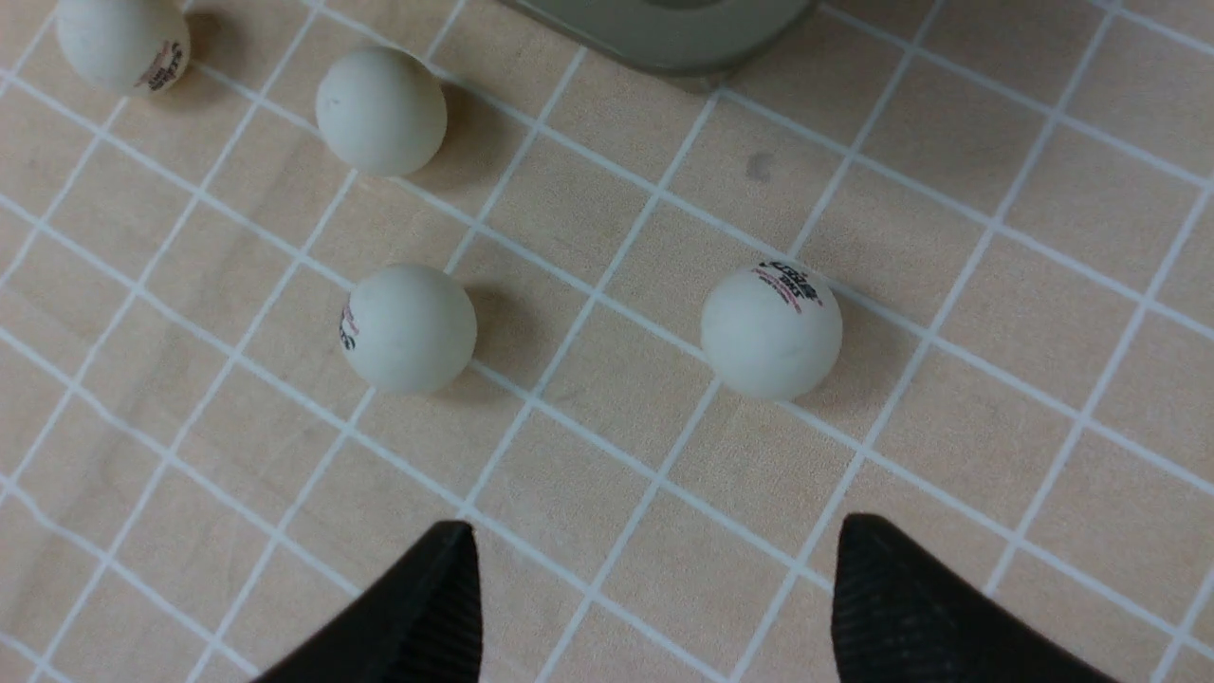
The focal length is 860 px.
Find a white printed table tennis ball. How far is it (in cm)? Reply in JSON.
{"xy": [769, 321], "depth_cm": 23.0}
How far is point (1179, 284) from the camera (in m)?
0.253
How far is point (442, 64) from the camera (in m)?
0.300
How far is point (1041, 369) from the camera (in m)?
0.254
